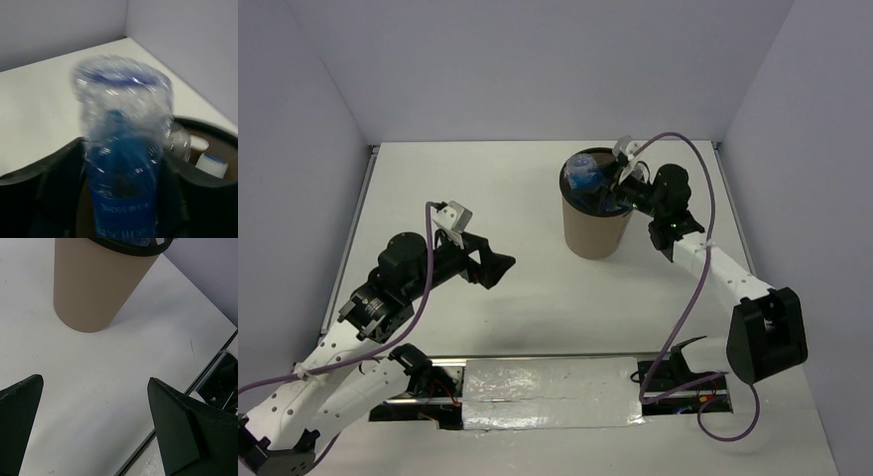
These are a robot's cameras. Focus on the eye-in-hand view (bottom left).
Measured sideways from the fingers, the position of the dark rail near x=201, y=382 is 0.26 m to the right.
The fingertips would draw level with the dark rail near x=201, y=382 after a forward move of 0.20 m.
